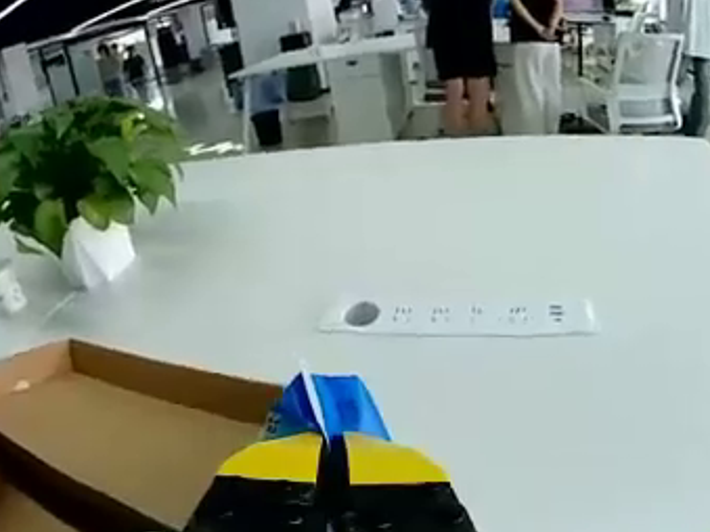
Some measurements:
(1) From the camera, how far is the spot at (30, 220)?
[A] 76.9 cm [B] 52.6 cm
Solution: [B]
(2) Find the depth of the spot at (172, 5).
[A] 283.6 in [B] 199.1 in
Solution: [B]
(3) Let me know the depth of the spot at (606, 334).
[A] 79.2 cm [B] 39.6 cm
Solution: [B]
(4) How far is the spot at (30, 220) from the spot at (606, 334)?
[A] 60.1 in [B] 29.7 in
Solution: [B]
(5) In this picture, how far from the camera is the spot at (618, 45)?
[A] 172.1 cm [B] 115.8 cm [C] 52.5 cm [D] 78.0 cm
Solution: [A]
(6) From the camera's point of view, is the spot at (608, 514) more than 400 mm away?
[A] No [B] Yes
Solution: [A]
